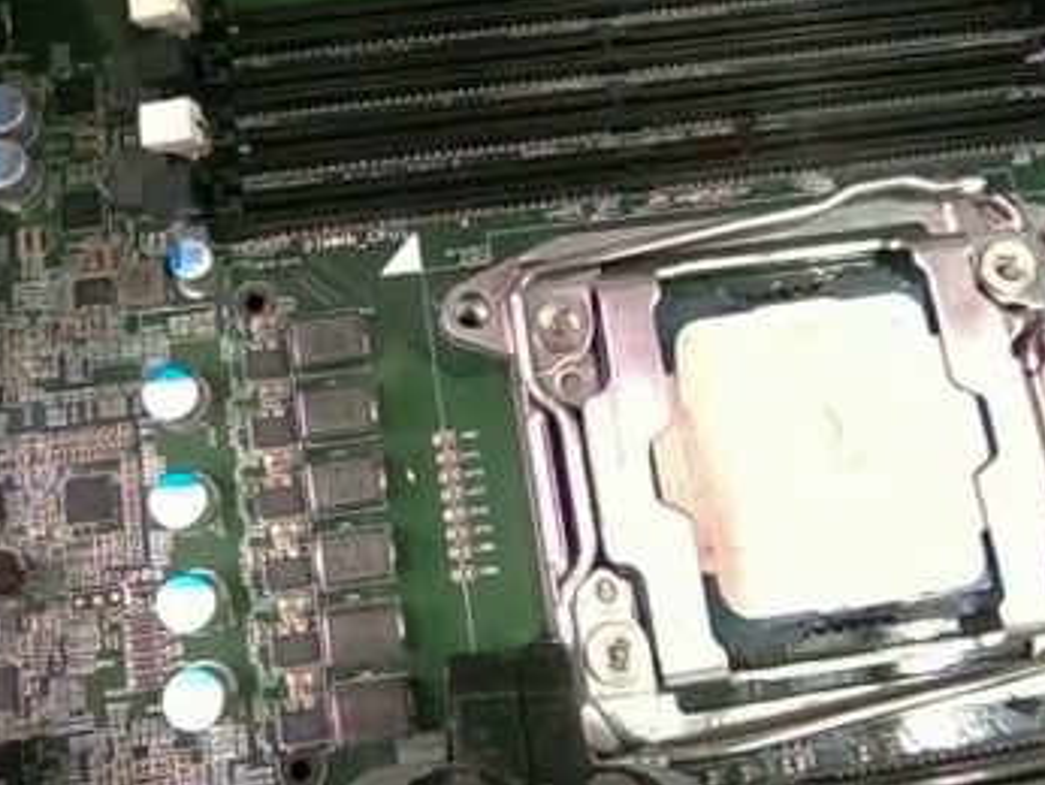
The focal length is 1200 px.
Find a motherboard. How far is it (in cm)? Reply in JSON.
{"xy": [191, 502], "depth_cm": 16.4}
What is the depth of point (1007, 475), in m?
0.172
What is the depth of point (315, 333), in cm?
17.4
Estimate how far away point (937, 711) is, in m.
0.167
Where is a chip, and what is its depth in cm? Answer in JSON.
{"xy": [339, 412], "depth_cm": 17.0}
